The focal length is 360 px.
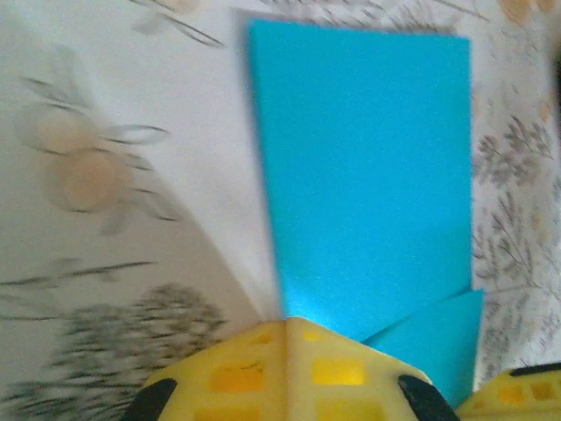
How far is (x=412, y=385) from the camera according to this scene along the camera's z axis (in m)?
0.061

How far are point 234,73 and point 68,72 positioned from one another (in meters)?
0.035

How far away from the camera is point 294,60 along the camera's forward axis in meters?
0.092

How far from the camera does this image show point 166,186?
7.5 cm

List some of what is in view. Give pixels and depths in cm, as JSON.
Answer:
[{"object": "paper", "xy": [368, 161], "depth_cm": 11.2}]

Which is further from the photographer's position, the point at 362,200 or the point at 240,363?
the point at 362,200

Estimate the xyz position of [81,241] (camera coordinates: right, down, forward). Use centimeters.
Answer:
(-3.7, 0.6, 6.6)

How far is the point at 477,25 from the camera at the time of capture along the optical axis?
152 mm

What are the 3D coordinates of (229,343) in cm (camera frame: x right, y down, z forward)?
(-1.1, 2.9, 7.9)

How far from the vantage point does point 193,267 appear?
80 mm

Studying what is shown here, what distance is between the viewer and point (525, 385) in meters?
0.154

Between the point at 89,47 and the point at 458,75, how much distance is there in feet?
0.443

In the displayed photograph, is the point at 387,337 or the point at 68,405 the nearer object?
the point at 68,405

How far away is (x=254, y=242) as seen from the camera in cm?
8.9

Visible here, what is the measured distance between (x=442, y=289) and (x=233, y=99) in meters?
0.114

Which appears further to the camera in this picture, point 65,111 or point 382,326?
point 382,326

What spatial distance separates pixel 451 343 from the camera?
151mm

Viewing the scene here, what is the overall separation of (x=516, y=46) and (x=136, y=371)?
0.709ft
